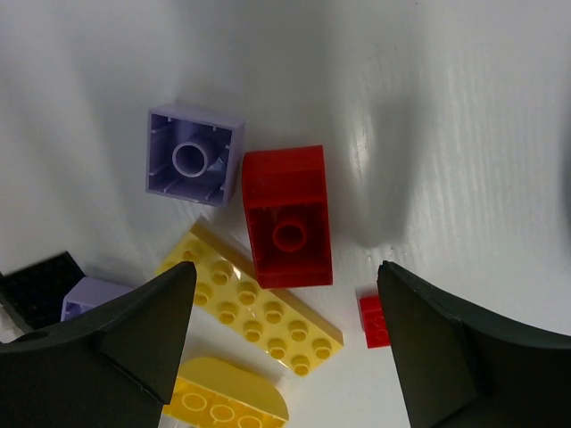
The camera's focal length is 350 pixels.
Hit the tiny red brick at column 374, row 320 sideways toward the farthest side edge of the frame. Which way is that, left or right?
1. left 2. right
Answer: 1
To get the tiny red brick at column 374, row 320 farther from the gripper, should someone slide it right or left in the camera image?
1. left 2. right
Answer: 2
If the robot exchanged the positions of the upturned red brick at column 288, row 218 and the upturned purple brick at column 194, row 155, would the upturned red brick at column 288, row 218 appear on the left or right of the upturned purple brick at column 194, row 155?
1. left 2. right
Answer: 1
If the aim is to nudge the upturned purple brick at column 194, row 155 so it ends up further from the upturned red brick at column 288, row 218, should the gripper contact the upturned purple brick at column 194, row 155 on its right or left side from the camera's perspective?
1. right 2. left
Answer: 1
